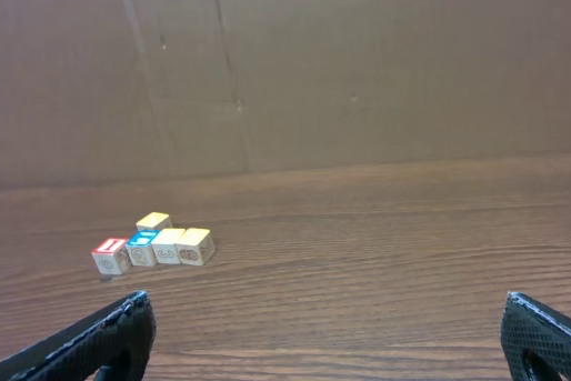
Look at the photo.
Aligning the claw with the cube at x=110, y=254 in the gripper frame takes 24.5 cm left and 17.4 cm down.
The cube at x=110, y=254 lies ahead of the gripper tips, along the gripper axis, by 25.9 cm.
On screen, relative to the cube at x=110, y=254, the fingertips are lower.
